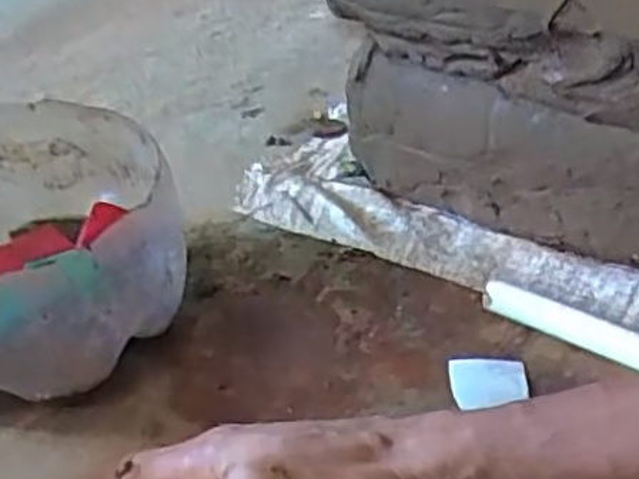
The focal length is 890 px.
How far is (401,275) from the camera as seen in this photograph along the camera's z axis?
2.368ft

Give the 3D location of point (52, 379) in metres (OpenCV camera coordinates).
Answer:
(-0.176, 0.094, 0.597)

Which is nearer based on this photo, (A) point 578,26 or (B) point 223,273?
(A) point 578,26

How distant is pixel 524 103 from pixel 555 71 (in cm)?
4.3

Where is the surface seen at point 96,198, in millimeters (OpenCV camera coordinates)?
(-186, -32, 776)

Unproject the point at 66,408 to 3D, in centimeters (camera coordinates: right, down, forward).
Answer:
(-17.2, 11.7, 61.4)

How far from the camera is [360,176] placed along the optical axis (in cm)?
83.6

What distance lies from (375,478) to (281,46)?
87.3 centimetres

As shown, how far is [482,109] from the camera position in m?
0.700

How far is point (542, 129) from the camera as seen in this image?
2.155 feet

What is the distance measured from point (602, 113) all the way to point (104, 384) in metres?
0.394

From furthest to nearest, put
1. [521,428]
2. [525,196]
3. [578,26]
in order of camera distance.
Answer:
[525,196] > [578,26] > [521,428]

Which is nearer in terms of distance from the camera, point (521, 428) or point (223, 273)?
point (521, 428)

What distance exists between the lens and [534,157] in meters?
0.670

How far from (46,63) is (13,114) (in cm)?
39.8

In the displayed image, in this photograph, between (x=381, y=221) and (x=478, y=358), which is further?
(x=381, y=221)

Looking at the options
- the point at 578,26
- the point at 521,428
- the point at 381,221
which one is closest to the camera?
the point at 521,428

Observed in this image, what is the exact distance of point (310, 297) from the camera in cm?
71.8

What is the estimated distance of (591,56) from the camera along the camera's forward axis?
1.963ft

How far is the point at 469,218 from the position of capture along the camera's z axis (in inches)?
30.14

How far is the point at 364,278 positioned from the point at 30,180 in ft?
0.961

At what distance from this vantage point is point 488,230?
0.750 meters

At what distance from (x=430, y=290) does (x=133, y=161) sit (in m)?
0.258
